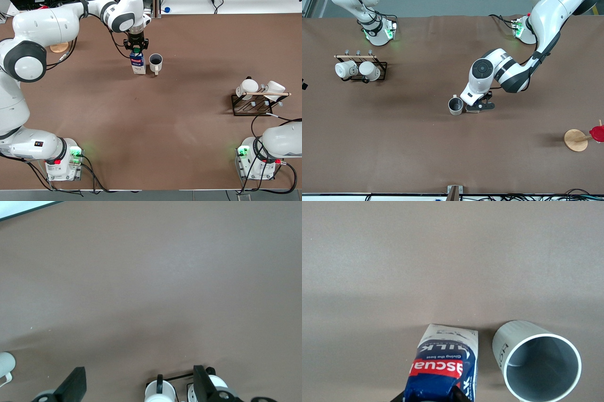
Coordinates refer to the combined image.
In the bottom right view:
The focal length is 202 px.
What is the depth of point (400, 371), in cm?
33.0
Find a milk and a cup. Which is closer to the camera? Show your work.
Milk: at (445, 364), depth ≈ 14.5 cm
Cup: at (538, 367), depth ≈ 28.3 cm
Compare the depths: 14.5 < 28.3
Closer: milk
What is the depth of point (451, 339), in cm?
19.7
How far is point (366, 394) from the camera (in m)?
0.344
